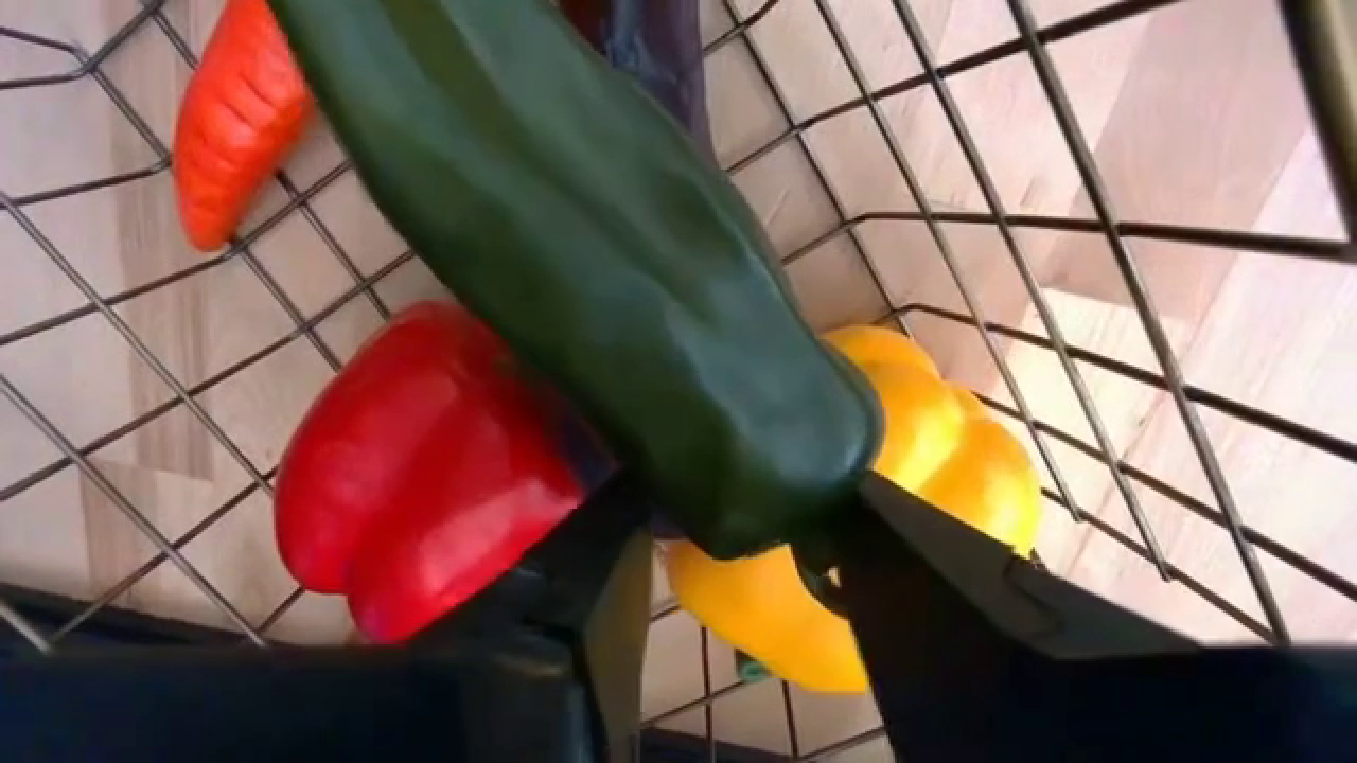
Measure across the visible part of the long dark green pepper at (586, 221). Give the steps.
Actual span ≈ 3.4 cm
Edge pixels: (487, 318), (683, 128)
Span in pixels = sqrt((683 - 487)^2 + (318 - 128)^2) = 273 px
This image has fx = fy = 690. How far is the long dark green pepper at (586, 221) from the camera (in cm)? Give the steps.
Distance = focal length * actual span / span in pixels = 690 * 3.4 / 273 = 8.6 cm
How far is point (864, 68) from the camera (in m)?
0.17
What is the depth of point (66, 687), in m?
0.04
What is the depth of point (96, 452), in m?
0.23
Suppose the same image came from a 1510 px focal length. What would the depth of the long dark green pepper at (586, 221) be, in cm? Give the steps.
Distance = focal length * actual span / span in pixels = 1510 * 3.4 / 273 = 18.8 cm
